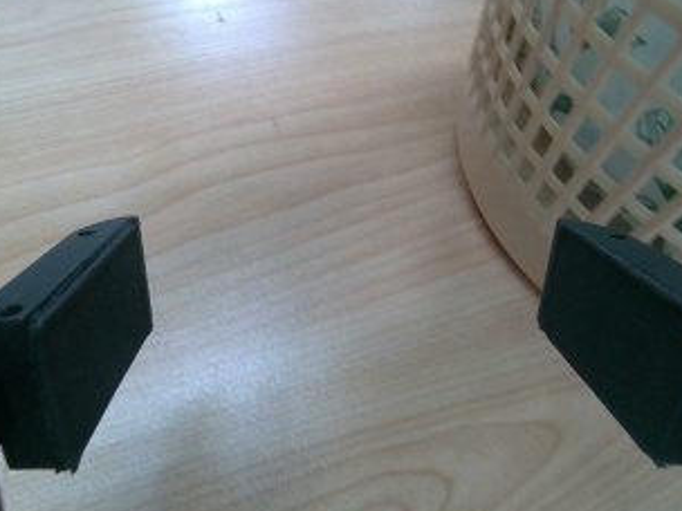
From the look of it, the spot at pixel (600, 45) is 12.0cm from the camera.
Out of the spot at pixel (474, 99) and the spot at pixel (295, 88), the one further from the camera is the spot at pixel (295, 88).
Comparing the spot at pixel (61, 285) with the spot at pixel (485, 467), the nearer to the camera is the spot at pixel (61, 285).
Between the spot at pixel (517, 265) and the spot at pixel (272, 404), the one closer to the camera is the spot at pixel (272, 404).
The direct distance between the spot at pixel (61, 285) and the spot at pixel (517, 265) works out to 14.4cm.
